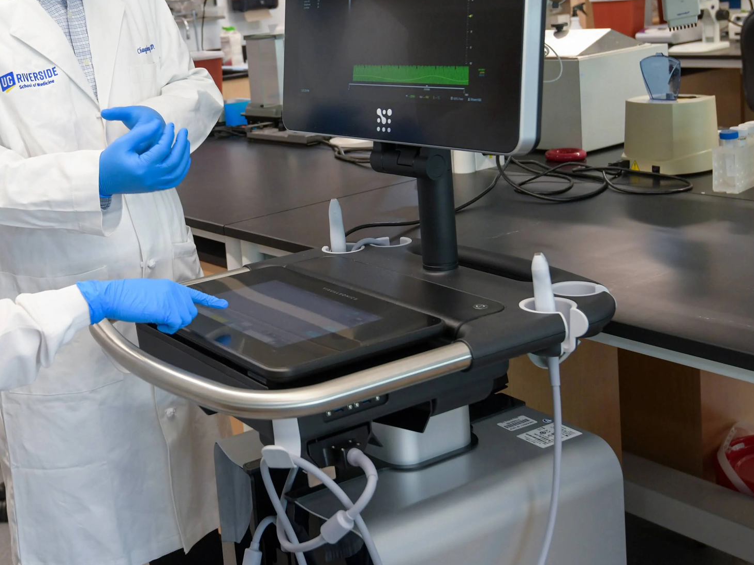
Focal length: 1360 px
Q: Camera distance of the blue nitrile glove at pixel [145, 302] (m)?
A: ~1.95m
Q: What is the depth value of the coiled white cable at pixel [332, 523] (m)?
A: ~1.83m
